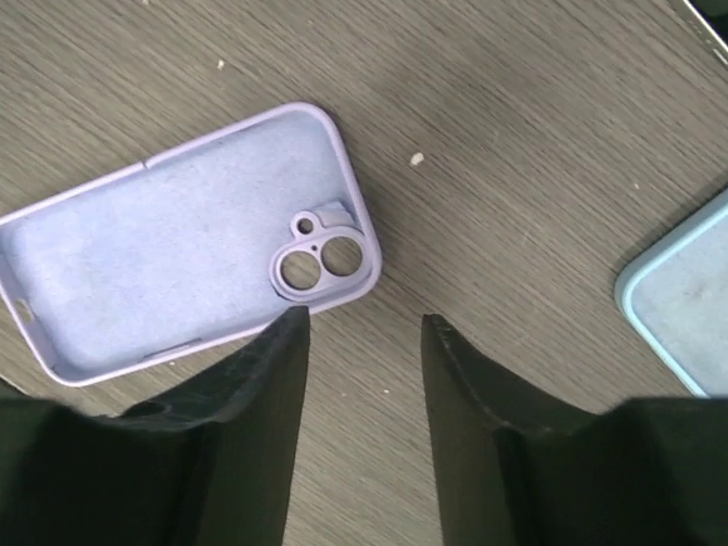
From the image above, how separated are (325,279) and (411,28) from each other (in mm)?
98

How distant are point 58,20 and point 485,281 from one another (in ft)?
0.617

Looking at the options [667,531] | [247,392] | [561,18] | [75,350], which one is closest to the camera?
[667,531]

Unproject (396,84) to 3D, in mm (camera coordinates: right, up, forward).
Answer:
(12, 68, 176)

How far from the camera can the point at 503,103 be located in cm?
17.5

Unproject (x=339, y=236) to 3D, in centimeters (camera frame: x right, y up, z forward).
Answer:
(-0.9, 1.4, 19.2)

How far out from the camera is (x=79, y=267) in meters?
0.204

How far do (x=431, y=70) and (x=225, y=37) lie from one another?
0.248 feet

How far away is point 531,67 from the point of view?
170 mm

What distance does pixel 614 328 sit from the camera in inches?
7.59

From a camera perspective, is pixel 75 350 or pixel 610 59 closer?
pixel 610 59

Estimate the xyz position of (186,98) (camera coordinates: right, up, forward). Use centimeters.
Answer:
(-6.7, 6.6, 18.4)

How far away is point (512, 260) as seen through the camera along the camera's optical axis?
0.189 m

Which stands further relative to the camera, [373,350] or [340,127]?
[373,350]

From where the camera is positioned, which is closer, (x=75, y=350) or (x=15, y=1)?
(x=15, y=1)

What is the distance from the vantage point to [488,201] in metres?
0.184

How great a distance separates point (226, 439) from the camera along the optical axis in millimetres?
66

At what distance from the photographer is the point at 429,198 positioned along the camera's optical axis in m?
0.186

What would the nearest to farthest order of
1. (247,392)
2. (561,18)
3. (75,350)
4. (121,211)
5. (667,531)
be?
(667,531) → (247,392) → (561,18) → (121,211) → (75,350)

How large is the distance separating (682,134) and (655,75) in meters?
0.023

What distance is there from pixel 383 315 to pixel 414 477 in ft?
0.253

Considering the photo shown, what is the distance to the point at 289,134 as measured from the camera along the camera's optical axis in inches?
7.21

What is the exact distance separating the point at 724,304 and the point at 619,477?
18.8cm
